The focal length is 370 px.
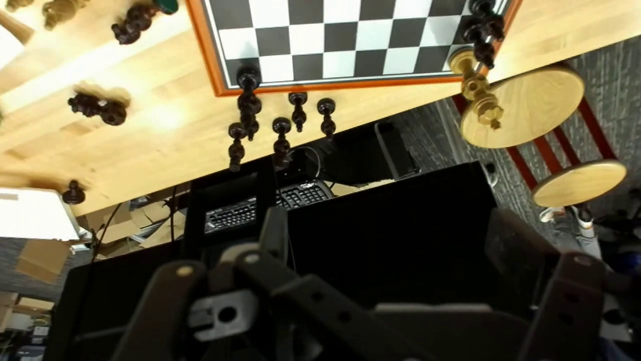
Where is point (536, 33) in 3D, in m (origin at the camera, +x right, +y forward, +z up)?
(0.280, 0.478, 0.191)

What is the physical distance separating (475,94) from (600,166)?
1.200m

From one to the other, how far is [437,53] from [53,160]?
61.8cm

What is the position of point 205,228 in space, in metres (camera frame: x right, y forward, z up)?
(-0.362, 1.148, -0.151)

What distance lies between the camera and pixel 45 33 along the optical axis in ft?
1.365

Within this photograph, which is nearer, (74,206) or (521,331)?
(521,331)

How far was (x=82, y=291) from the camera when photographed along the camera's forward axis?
3.750 ft

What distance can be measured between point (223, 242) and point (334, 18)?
84.2 cm

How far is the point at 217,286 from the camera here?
10.9cm

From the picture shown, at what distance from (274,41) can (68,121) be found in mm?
339

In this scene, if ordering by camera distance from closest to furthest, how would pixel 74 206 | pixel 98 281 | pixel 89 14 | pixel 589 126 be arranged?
pixel 89 14 → pixel 74 206 → pixel 98 281 → pixel 589 126

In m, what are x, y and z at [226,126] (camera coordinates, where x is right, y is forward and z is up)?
(-0.146, 0.567, 0.083)

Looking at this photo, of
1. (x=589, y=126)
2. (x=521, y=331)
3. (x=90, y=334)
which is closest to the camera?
(x=521, y=331)

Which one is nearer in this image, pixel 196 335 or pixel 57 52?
pixel 196 335

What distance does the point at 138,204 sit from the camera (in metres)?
2.430

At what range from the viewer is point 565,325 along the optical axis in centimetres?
8.1

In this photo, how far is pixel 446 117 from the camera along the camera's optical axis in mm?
2182

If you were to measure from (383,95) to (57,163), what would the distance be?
21.41 inches

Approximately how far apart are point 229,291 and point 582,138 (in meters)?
2.937

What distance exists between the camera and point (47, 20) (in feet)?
1.124

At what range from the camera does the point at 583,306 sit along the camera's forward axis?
8.7cm

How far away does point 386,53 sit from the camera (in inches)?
17.91

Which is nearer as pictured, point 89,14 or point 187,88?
point 89,14
